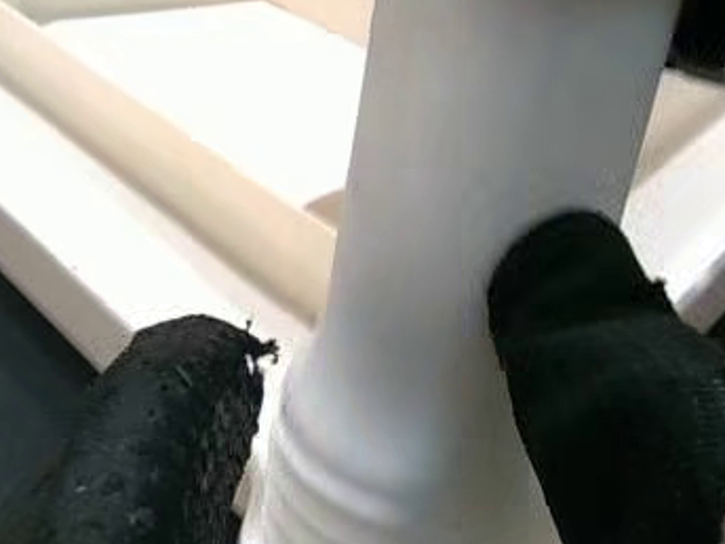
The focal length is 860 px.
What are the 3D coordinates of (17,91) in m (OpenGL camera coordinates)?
(-0.120, 0.062, -0.292)

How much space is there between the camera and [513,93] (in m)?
0.089

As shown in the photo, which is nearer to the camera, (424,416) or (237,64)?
(424,416)

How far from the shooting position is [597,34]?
0.086 metres

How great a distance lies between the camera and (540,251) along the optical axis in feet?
0.301

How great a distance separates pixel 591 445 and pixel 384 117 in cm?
4.3

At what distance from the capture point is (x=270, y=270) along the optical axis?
0.222 meters

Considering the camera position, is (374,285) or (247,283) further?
(247,283)

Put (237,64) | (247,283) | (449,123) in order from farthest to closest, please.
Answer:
(237,64), (247,283), (449,123)

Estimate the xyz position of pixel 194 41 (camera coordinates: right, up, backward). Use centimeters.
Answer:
(-6.9, 9.3, -34.6)

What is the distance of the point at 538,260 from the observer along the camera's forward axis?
9.1 cm

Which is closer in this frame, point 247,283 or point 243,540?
point 243,540

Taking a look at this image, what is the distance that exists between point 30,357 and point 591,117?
0.157m

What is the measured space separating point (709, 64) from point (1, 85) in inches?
10.06

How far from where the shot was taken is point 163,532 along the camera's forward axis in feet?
0.207

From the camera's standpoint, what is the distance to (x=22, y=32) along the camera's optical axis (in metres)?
0.288

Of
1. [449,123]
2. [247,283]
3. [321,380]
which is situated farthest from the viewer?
[247,283]

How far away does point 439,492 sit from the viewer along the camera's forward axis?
0.359 feet

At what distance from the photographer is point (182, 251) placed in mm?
234

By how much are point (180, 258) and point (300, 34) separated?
156 mm

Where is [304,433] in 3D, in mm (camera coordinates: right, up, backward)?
(-8, -22, -115)

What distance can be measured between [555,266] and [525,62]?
0.021 m

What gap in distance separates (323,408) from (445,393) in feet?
0.059
